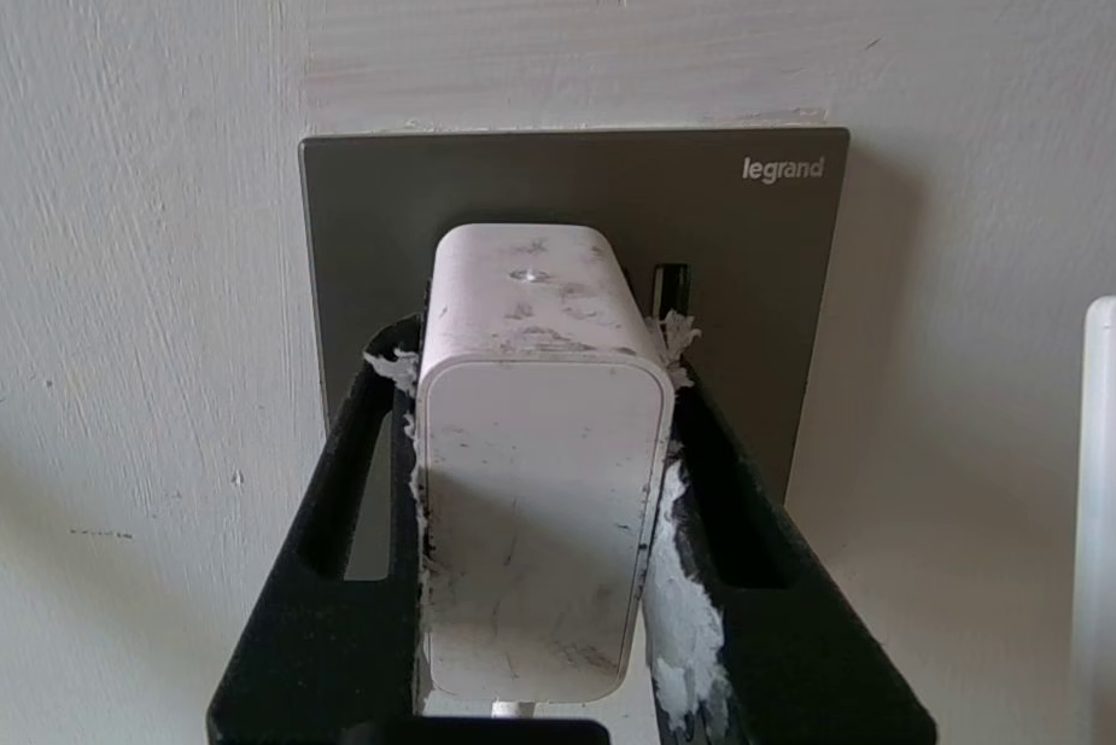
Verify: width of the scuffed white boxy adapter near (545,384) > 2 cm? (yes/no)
yes
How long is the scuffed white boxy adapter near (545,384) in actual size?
Roughly 75 mm.
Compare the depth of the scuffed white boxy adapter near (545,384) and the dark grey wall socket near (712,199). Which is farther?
The dark grey wall socket is deeper.
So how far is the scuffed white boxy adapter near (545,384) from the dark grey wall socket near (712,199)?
That's roughly 64 mm.
